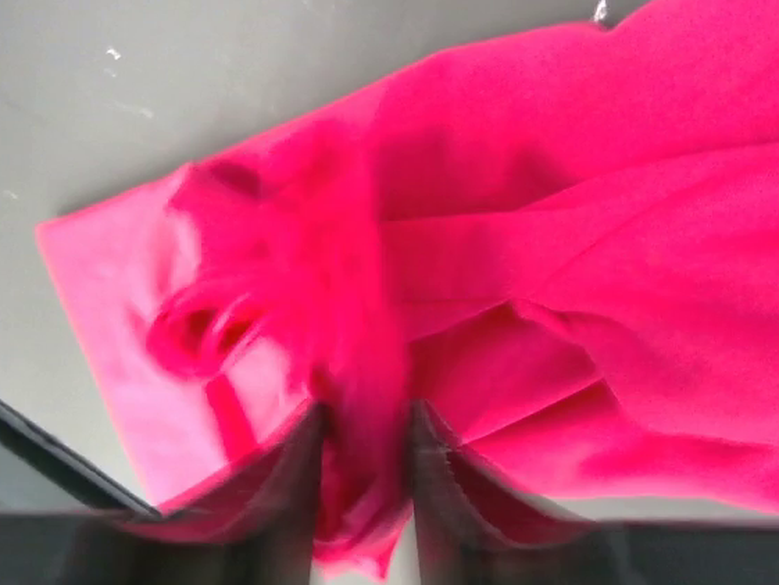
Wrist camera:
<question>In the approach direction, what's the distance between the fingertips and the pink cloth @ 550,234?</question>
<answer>2.4 cm along the approach axis.</answer>
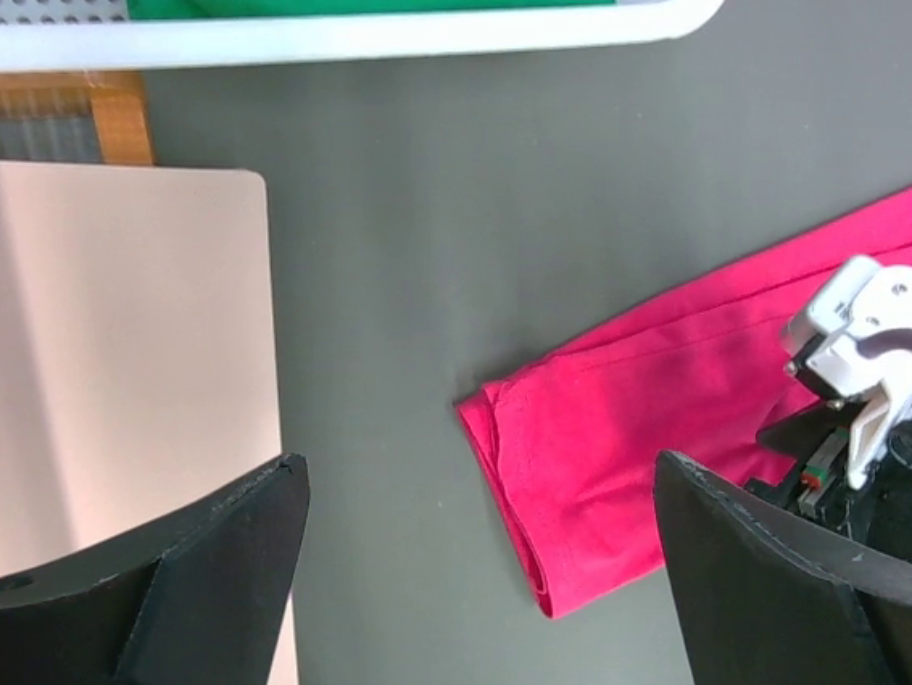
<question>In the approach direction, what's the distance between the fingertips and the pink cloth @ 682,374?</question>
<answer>16.2 cm along the approach axis.</answer>
